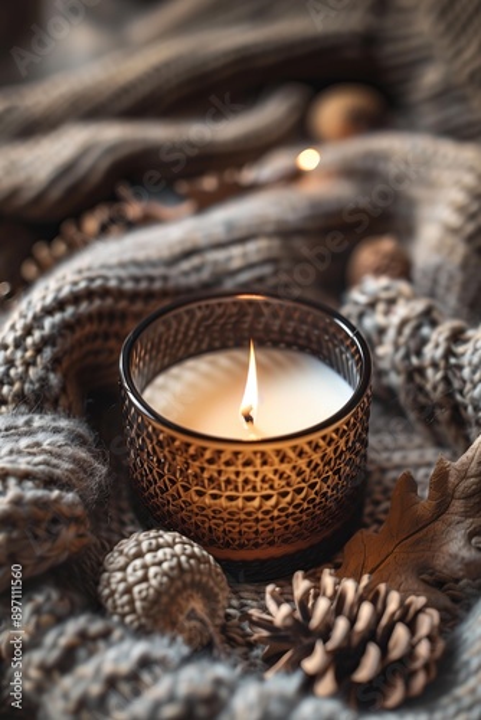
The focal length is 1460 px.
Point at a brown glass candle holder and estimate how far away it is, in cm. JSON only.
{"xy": [251, 475], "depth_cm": 47.1}
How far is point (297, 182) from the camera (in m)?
0.704
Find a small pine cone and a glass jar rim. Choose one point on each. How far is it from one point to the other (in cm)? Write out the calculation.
Small pine cone: at (352, 638), depth ≈ 44.6 cm
Glass jar rim: at (235, 441), depth ≈ 46.5 cm
Gap in the image plane ≈ 6.9 cm
Depth gap = 46.5 - 44.6 = 1.9 cm
Total distance = √(gap in the image plane² + depth gap²) = √(6.9² + 1.9²) = 7.2 cm
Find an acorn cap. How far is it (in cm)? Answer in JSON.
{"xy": [164, 586], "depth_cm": 45.1}
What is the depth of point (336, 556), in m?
0.509
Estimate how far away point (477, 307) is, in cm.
62.4
